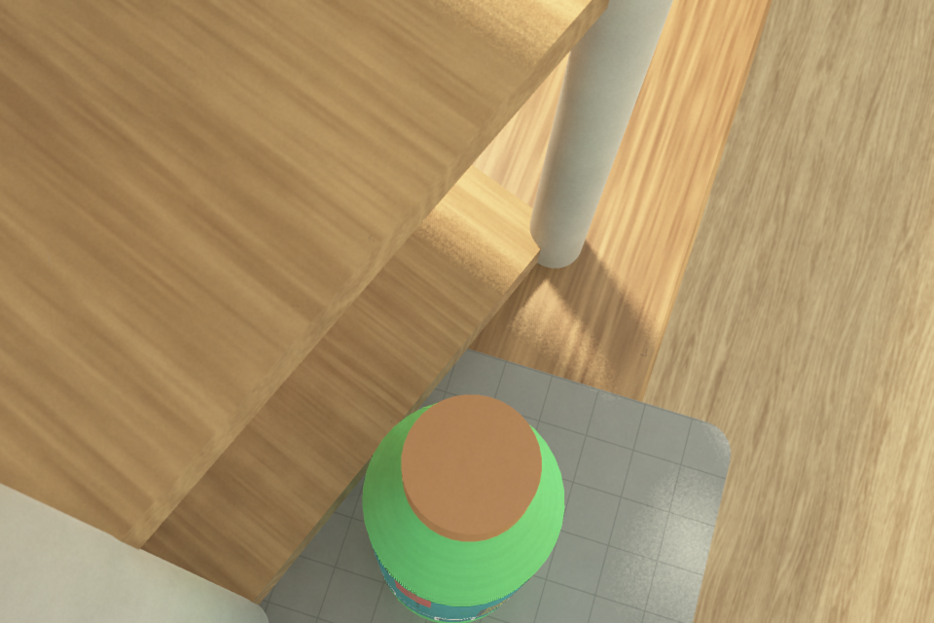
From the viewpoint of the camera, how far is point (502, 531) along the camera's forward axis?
0.781ft

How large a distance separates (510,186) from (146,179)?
0.219 meters

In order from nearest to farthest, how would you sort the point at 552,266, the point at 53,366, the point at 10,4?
the point at 53,366 → the point at 10,4 → the point at 552,266

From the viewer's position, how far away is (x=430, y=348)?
0.390 metres

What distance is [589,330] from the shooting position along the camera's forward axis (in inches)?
16.15

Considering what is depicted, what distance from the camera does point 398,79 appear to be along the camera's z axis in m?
0.235

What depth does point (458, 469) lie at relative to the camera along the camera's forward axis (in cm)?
23.4

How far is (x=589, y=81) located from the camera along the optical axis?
0.291m

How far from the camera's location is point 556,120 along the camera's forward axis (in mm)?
325

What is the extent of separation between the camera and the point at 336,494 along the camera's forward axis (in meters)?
0.372

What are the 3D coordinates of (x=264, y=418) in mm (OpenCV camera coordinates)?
(-70, 37, 380)

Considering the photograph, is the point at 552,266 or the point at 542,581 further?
the point at 552,266

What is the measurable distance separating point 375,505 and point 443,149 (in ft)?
0.303

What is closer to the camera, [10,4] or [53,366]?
[53,366]

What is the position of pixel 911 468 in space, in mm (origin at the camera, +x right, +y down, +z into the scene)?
(526, 186, 1310)

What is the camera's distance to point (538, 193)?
37.5cm

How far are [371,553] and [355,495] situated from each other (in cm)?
2.1

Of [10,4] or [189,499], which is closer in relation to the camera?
[10,4]

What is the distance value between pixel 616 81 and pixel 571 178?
0.060 metres

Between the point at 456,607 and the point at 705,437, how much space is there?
0.470ft

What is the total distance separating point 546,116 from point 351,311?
115 mm

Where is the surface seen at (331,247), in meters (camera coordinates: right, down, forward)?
(-0.027, -0.013, 0.222)

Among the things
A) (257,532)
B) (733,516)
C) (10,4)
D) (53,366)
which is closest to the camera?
(53,366)
